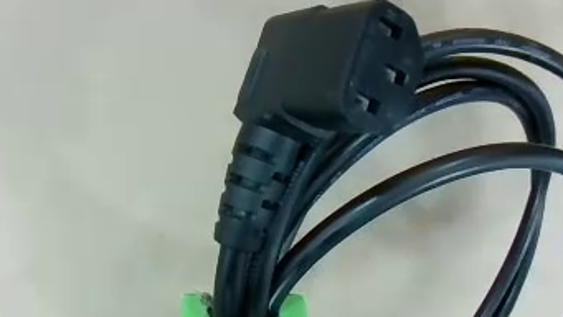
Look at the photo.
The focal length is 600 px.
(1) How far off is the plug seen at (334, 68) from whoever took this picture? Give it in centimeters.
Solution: 10.8cm
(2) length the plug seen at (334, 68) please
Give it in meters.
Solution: 0.038m
